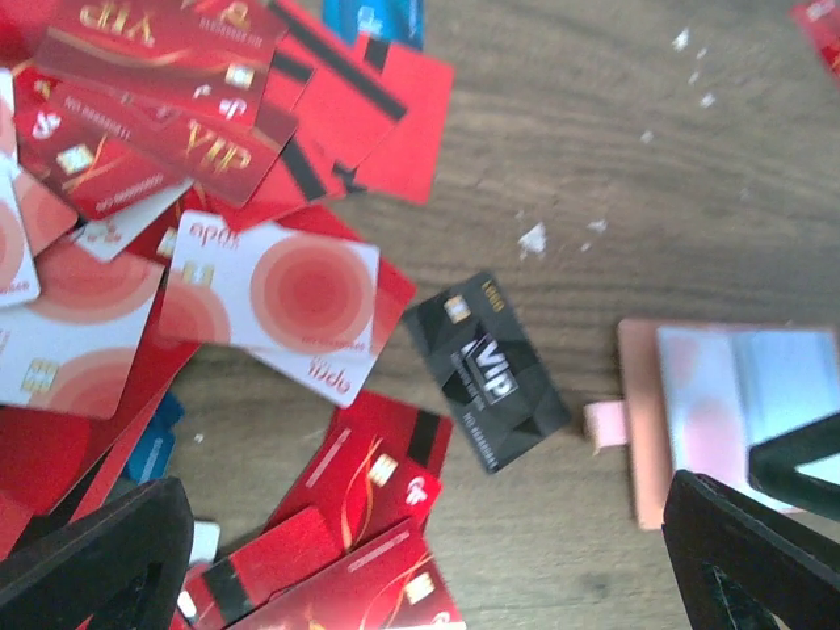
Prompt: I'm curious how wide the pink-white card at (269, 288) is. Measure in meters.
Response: roughly 0.06 meters

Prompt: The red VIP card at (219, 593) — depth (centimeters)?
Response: Depth: 19 centimeters.

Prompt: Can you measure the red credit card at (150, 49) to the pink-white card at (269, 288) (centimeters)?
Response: About 12 centimeters.

